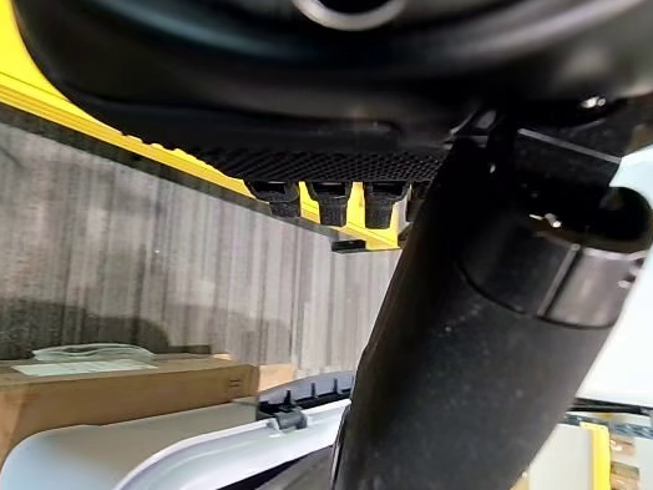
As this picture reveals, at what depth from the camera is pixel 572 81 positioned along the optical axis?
5.1 centimetres

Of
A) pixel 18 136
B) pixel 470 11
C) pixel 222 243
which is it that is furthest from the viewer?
pixel 222 243

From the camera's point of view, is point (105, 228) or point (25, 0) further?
point (105, 228)

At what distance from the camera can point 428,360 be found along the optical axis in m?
0.074

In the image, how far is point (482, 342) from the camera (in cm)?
6.7

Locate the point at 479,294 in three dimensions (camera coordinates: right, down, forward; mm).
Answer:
(27, 9, 64)

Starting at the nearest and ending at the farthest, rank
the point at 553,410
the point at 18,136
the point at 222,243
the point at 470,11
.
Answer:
the point at 470,11
the point at 553,410
the point at 18,136
the point at 222,243

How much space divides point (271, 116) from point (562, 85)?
44 mm

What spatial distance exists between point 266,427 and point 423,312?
9.13 inches

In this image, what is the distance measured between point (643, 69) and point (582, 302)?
0.117 feet

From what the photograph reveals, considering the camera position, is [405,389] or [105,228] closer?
[405,389]

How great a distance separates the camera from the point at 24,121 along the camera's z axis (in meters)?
0.545

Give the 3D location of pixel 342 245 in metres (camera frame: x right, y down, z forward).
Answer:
(0.044, 0.002, 1.026)

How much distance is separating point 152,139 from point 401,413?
0.073m

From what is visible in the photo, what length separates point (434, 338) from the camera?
0.235ft

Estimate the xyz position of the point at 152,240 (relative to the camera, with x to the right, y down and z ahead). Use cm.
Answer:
(-28.5, -0.7, 66.3)

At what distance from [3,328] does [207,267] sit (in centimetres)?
29.2

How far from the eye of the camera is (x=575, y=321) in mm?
61

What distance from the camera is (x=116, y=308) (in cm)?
62.0

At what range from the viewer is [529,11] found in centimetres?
4.5

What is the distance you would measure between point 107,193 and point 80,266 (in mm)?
114

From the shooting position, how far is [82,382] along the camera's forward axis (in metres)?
0.415
